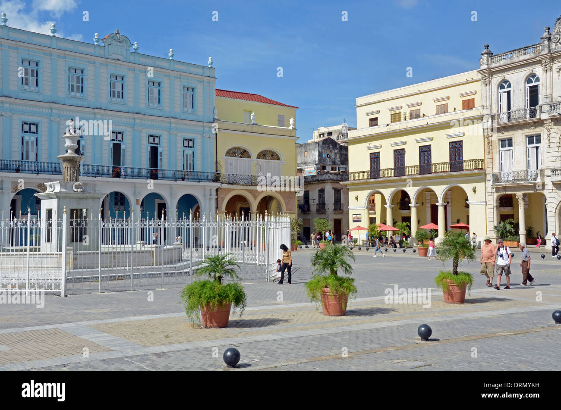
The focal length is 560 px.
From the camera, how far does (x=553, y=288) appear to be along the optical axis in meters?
16.6

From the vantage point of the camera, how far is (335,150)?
197 ft

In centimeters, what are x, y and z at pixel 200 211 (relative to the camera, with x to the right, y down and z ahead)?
(-581, 44, 4072)

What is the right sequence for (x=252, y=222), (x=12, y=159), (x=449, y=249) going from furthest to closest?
(x=12, y=159)
(x=252, y=222)
(x=449, y=249)

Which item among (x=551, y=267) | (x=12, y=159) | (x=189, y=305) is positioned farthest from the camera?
(x=12, y=159)

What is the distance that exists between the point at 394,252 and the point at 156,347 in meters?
30.4

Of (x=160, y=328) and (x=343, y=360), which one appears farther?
(x=160, y=328)

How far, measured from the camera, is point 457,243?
1360 cm

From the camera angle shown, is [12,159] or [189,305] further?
[12,159]

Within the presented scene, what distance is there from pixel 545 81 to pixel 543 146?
13.6 ft

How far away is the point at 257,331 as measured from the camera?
32.1 ft

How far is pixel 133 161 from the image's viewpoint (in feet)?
123

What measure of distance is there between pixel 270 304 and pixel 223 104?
31.9 metres

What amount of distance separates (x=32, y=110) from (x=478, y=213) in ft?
97.6

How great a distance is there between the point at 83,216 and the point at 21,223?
5.51ft

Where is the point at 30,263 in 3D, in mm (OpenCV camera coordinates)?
(-7771, 1810, 17531)

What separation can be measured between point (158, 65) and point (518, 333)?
3406 centimetres

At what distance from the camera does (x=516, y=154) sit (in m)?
37.7

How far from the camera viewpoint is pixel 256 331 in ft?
32.1

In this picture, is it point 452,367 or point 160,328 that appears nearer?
point 452,367

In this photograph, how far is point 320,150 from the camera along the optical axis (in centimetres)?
5881

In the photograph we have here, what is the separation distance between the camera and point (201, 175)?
40438mm
